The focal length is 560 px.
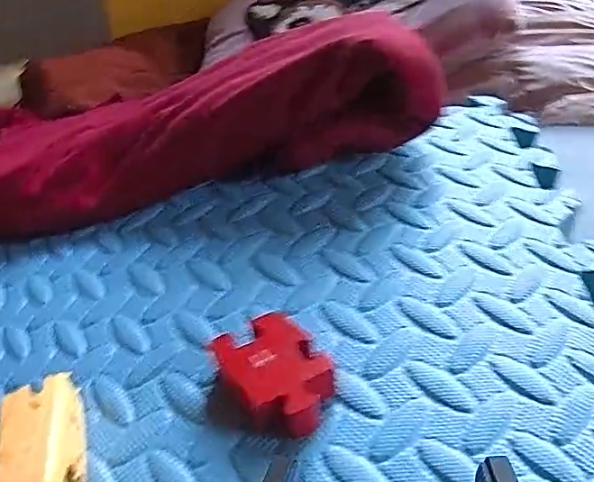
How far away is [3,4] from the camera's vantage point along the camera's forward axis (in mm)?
843

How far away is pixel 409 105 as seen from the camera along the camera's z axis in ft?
0.92

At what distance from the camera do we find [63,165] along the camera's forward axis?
12.03 inches

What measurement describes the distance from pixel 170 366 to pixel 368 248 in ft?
0.34

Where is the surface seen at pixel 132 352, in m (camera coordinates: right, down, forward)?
(-0.071, 0.045, 0.226)

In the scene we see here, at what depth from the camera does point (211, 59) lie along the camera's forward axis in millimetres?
714

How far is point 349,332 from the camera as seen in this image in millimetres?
218

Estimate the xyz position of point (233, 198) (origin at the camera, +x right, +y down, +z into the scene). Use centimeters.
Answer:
(-3.6, -2.4, 30.6)

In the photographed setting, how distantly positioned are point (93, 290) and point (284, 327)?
0.374ft

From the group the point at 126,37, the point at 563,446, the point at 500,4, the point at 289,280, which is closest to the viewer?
the point at 563,446

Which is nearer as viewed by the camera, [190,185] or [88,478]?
[88,478]

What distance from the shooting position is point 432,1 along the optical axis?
51.6 centimetres

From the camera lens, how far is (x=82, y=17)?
85.4 cm

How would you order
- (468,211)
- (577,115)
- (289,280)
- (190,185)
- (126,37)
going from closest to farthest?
1. (289,280)
2. (468,211)
3. (190,185)
4. (577,115)
5. (126,37)

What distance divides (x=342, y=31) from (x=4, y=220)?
221mm

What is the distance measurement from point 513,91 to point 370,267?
294 millimetres

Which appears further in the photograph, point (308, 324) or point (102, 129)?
point (102, 129)

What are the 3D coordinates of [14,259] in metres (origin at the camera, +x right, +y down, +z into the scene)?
(-0.167, 0.006, 0.296)

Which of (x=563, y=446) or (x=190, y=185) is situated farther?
(x=190, y=185)

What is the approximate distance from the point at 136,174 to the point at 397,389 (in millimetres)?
188

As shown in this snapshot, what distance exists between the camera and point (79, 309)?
9.94 inches

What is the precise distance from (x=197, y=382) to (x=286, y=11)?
0.59m

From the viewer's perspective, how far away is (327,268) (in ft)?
0.82
